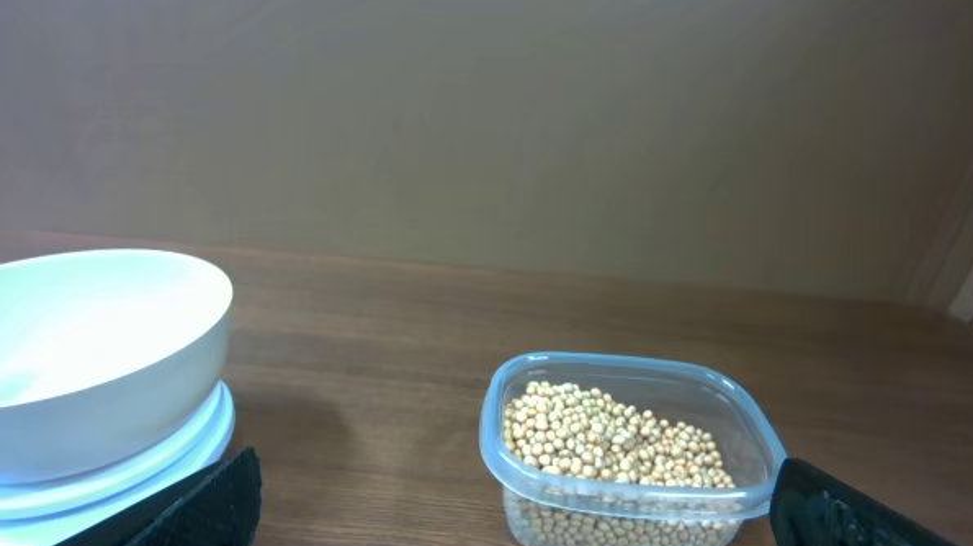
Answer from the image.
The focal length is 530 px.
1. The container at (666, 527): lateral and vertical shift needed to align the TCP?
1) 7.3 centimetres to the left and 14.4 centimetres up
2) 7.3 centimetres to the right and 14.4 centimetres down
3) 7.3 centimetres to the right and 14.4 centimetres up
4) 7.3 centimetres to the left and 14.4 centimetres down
2) 7.3 centimetres to the right and 14.4 centimetres down
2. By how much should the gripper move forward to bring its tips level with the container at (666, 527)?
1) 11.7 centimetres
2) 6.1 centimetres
1) 11.7 centimetres
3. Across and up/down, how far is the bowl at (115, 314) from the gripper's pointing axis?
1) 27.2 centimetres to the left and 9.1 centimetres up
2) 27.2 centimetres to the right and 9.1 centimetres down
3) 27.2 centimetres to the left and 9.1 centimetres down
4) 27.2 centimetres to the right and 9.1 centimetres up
3) 27.2 centimetres to the left and 9.1 centimetres down
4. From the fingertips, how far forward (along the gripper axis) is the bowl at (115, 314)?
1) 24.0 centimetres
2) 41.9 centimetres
1) 24.0 centimetres
